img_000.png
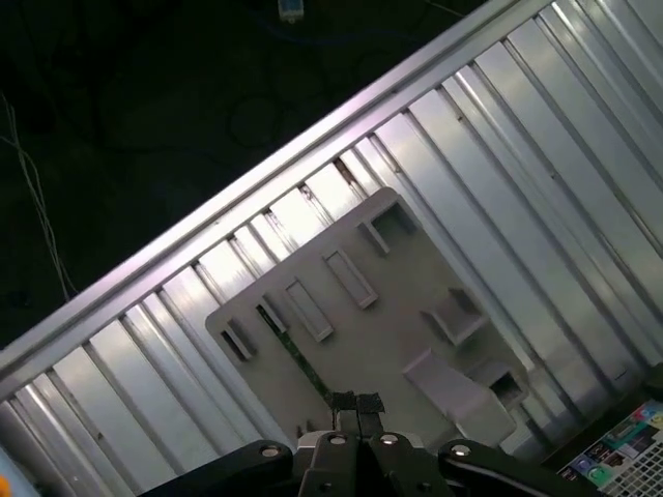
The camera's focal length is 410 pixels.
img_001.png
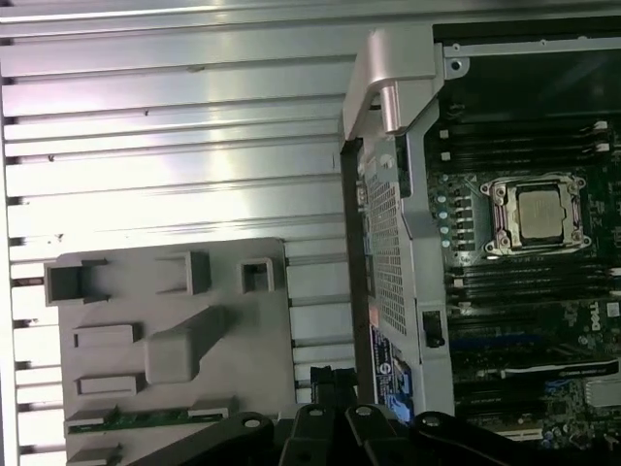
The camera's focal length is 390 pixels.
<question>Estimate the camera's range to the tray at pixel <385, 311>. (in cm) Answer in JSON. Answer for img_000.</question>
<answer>{"result_cm": 36.4}</answer>
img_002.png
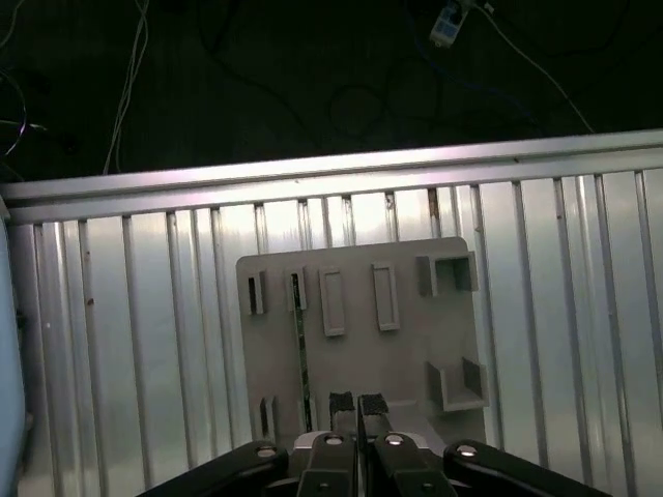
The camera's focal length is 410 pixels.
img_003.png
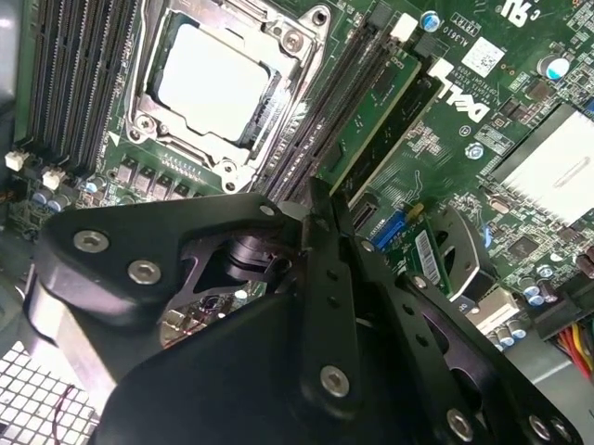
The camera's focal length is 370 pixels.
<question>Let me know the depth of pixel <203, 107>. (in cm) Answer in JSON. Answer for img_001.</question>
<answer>{"result_cm": 37.7}</answer>
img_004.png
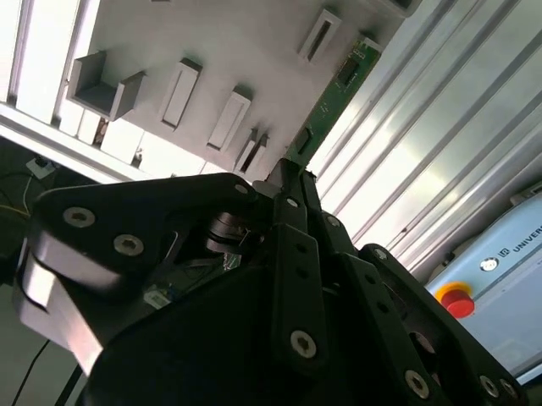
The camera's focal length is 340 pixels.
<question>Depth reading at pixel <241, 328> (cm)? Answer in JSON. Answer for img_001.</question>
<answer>{"result_cm": 36.4}</answer>
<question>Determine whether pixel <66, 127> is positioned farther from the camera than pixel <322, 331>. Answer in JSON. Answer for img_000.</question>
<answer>{"result": true}</answer>
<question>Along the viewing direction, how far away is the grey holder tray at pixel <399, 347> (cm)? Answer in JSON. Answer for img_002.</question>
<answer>{"result_cm": 36.3}</answer>
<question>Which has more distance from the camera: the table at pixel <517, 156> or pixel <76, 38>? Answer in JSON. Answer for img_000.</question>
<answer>{"result": "pixel <76, 38>"}</answer>
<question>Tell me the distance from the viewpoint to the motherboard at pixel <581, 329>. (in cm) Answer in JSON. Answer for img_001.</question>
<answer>{"result_cm": 36.0}</answer>
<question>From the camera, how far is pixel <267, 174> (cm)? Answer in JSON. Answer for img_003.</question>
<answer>{"result_cm": 19.4}</answer>
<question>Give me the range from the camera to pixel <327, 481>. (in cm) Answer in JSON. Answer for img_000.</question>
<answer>{"result_cm": 9.2}</answer>
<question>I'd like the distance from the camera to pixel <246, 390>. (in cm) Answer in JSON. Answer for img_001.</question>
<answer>{"result_cm": 36.2}</answer>
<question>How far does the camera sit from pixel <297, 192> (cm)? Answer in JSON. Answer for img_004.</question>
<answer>{"result_cm": 14.2}</answer>
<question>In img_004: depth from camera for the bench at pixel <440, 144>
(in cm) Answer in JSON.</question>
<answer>{"result_cm": 30.8}</answer>
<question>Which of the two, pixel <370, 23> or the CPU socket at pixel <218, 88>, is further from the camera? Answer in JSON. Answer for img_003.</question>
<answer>{"result": "CPU socket at pixel <218, 88>"}</answer>
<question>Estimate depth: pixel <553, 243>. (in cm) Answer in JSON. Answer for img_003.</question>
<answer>{"result_cm": 19.6}</answer>
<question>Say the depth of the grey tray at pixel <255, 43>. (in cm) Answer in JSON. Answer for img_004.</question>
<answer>{"result_cm": 26.1}</answer>
